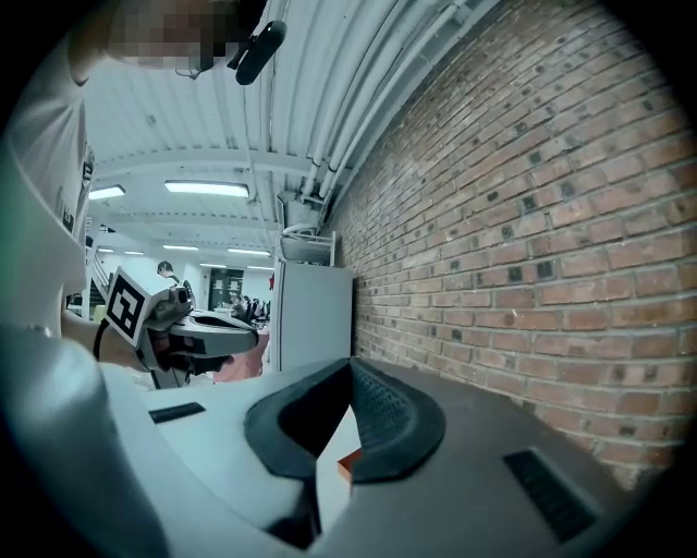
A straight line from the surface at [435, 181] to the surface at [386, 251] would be 0.46 metres long.
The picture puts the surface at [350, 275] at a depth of 1.22 metres.
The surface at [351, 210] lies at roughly 1.59 metres from the camera.
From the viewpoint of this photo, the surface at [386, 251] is 0.95 metres away.
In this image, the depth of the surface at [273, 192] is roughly 2.32 metres.
